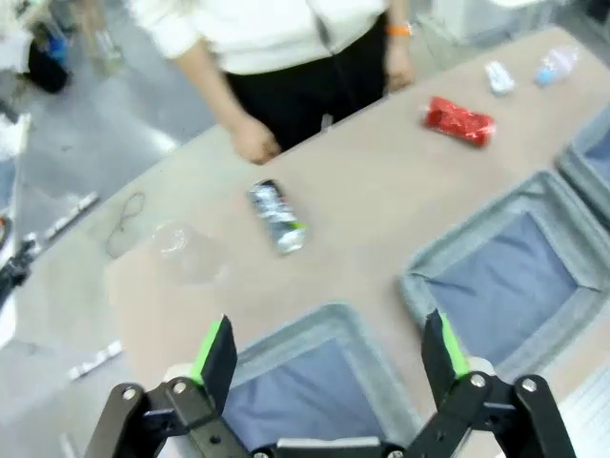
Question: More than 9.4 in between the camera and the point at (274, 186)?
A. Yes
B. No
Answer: A

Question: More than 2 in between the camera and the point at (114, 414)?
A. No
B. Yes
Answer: B

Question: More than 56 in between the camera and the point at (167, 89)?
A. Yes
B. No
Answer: A

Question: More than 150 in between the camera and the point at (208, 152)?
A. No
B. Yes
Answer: A

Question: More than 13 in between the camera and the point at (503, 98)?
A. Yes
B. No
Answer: A

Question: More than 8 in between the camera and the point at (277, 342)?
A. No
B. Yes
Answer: B

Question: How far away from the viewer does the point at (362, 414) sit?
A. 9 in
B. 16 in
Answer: B

